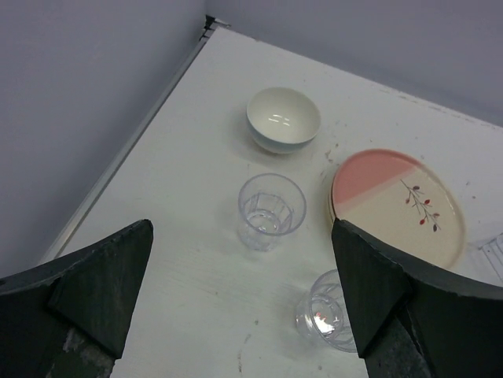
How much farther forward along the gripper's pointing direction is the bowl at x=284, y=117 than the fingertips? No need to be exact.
34 cm
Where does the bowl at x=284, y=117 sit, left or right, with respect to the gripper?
Right
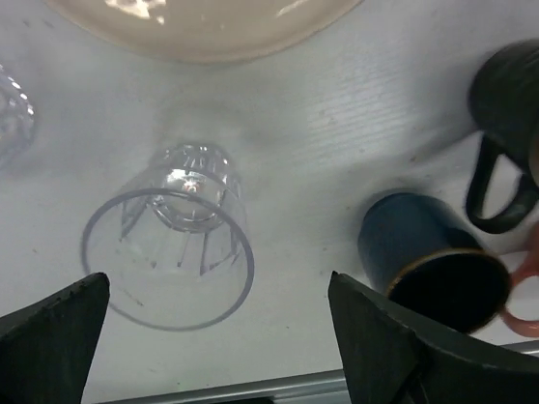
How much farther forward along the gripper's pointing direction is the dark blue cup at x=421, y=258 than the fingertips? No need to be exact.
3 cm
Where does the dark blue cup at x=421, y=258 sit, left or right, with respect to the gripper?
Right
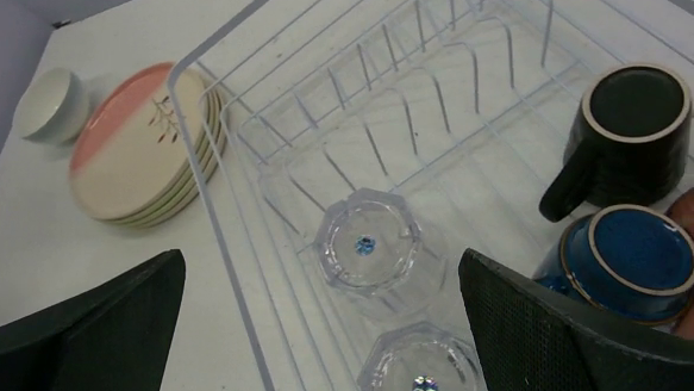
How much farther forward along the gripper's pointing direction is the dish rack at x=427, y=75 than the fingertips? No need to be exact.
28 cm
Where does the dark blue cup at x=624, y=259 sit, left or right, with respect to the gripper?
Right
